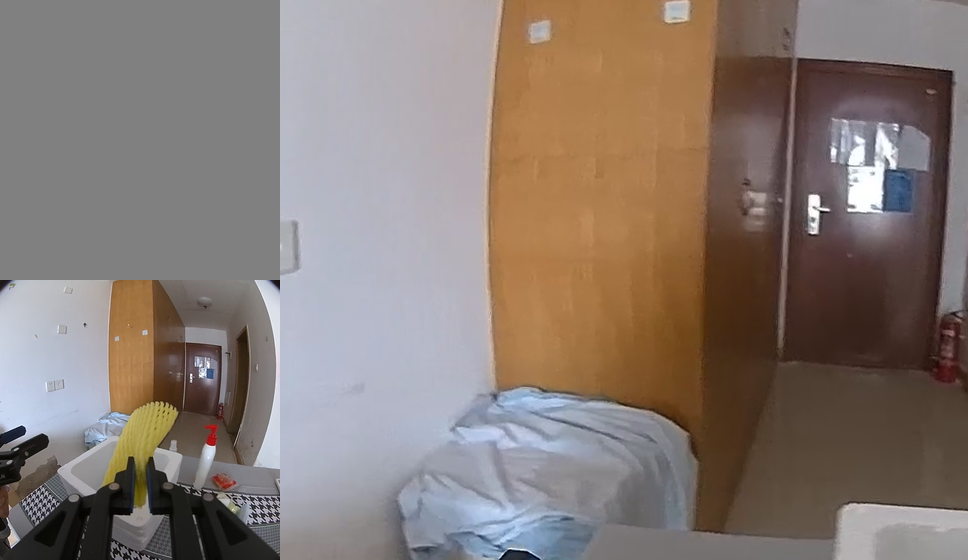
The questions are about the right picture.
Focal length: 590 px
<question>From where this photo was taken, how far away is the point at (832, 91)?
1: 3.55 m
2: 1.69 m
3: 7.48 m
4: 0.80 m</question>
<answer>1</answer>
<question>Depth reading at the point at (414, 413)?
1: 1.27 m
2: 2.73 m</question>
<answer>1</answer>
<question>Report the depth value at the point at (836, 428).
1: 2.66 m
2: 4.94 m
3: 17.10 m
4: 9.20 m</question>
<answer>1</answer>
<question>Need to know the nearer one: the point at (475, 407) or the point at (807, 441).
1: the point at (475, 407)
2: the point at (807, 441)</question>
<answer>1</answer>
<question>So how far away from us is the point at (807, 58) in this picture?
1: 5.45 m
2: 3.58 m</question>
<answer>2</answer>
